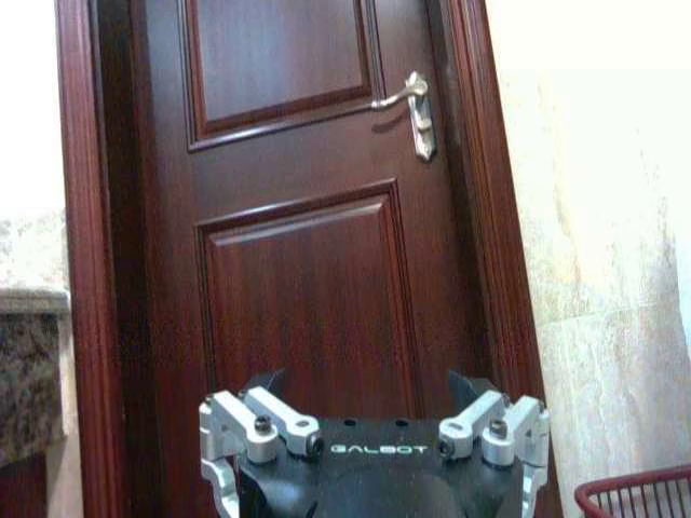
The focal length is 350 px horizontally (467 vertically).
Say whether pixel (x=513, y=72) is located less than 100 cm from the camera that shot this.

yes

Say whether pixel (x=558, y=212) is located less than 80 cm from the camera that shot this.

yes

Say whether pixel (x=360, y=221) is located less than 180 cm from the camera that shot this.

yes

Say whether pixel (x=664, y=255) is located less than 40 cm from the camera that shot this.

no

